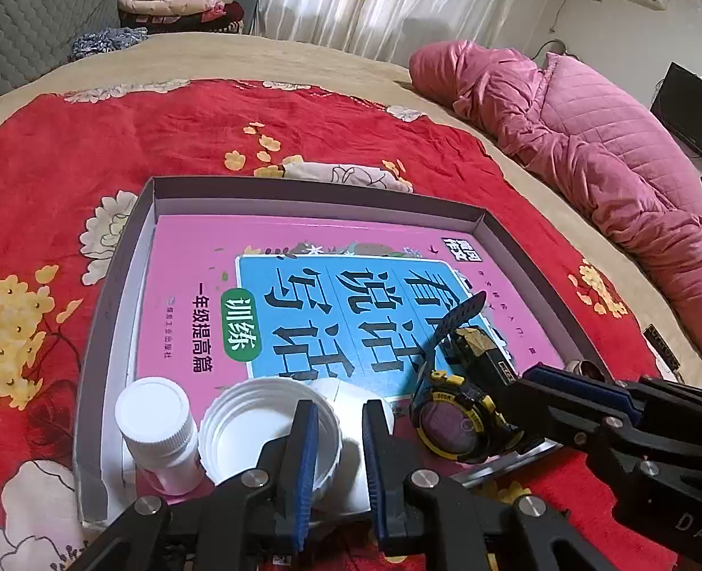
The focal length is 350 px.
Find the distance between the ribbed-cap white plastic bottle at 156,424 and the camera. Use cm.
That's 8.6 cm.
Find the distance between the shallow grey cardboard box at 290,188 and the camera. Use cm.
That's 26.0 cm.
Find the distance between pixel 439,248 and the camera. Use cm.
That's 29.9 cm.
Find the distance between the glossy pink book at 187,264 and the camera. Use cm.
That's 20.2 cm.
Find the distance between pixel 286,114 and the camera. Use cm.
That's 42.2 cm.
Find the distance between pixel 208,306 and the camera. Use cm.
That's 18.3 cm.
